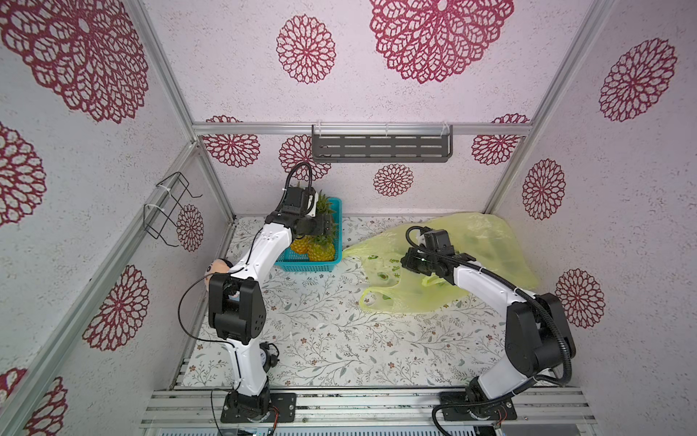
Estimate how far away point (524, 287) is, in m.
0.981
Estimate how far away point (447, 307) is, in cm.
95.8
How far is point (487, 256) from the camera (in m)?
1.086
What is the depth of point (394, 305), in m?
0.859
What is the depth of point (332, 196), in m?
1.220
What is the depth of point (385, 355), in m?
0.854
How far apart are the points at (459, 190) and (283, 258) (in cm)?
80.6
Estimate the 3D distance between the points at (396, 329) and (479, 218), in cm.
58.6
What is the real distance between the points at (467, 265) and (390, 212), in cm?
68.1
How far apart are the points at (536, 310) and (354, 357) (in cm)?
53.1
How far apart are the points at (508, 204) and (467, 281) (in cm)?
70.5
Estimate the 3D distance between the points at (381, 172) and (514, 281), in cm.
64.1
